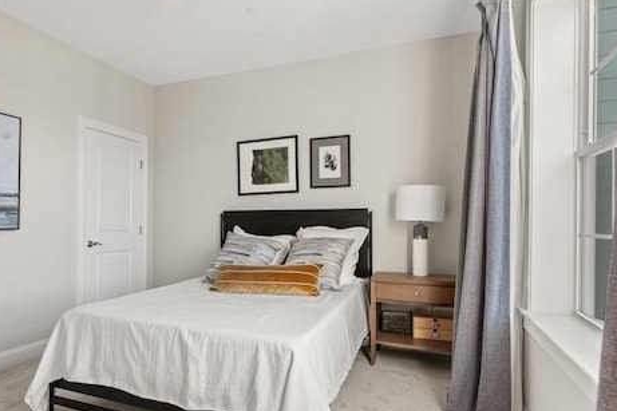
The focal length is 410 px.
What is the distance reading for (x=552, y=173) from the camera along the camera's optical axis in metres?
2.15

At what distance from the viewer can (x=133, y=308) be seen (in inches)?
83.6

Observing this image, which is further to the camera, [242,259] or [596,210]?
[242,259]

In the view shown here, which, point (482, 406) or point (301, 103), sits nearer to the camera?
point (482, 406)

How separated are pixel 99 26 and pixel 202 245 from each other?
85.4 inches

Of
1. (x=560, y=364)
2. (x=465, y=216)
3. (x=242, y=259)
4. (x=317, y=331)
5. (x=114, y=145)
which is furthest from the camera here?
(x=114, y=145)

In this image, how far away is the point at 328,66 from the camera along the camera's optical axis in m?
3.84

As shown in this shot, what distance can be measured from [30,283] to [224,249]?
5.08 ft

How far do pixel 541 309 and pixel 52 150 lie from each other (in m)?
3.55

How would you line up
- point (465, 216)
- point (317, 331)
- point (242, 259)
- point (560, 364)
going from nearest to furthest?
point (560, 364) → point (317, 331) → point (465, 216) → point (242, 259)

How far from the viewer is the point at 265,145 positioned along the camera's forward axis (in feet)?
13.1

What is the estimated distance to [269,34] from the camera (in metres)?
3.37

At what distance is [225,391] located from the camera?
173cm

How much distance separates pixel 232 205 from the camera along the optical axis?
13.5 ft

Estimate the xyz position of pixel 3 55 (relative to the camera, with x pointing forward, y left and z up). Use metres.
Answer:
(2.82, 2.23, 1.10)

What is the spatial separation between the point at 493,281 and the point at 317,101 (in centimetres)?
232

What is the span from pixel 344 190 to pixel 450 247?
1.00m

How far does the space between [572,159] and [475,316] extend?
90 centimetres

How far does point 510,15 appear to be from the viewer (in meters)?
2.26

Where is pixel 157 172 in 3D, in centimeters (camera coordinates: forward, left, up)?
(437, 167, 37)

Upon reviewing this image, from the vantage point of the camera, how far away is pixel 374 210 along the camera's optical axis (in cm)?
366

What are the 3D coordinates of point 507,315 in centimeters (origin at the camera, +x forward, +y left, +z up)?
(217, -100, -56)

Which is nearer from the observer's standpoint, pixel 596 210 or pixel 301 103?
pixel 596 210
